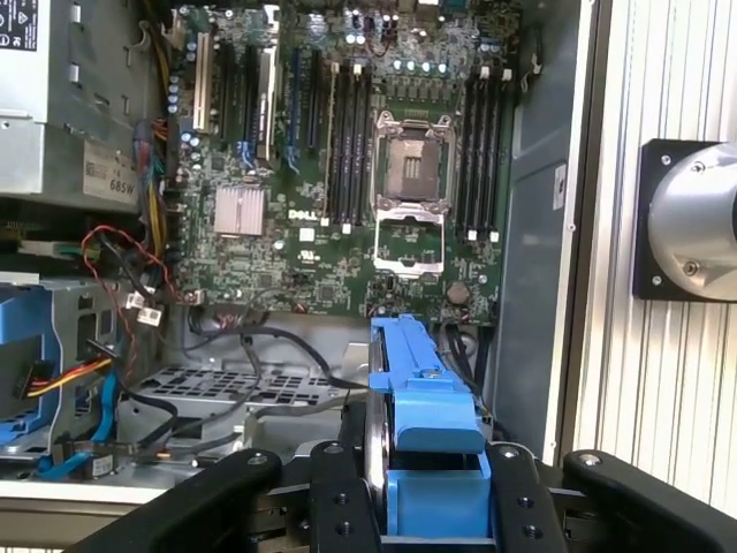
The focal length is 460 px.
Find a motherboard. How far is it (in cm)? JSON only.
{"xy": [341, 131], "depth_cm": 42.7}
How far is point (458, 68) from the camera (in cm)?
42.7
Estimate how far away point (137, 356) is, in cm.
39.1
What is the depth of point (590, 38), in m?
0.283
